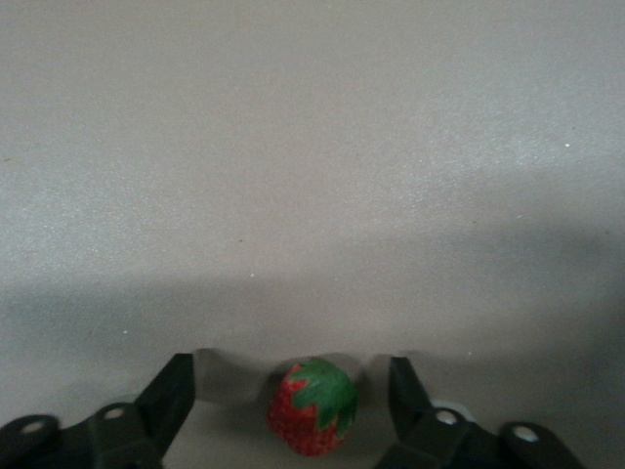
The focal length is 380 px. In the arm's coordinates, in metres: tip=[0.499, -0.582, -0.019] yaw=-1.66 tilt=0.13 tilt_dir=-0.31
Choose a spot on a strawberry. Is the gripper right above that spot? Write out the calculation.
Strawberry: pixel (311, 412)
Where the gripper would land: (291, 381)
Error right in the picture ~ 0.008 m
Error up in the picture ~ 0.002 m
Picture right, in the arm's axes = (cos(yaw), sin(yaw)) = (cos(-1.66), sin(-1.66)) = (-0.089, -0.996)
Picture up, in the arm's axes = (-sin(yaw), cos(yaw)) = (0.996, -0.089)
Move = error right * picture right + error up * picture up = 0.008 * (-0.089, -0.996) + 0.002 * (0.996, -0.089) = (0.001, -0.008) m
Goal = tip + move = (0.499, -0.582) + (0.001, -0.008) = (0.500, -0.590) m
Length of the move = sqrt(0.001**2 + (-0.008)**2) = 0.008 m
Lined up (within 0.02 m)? 0.008 < 0.02, so yes
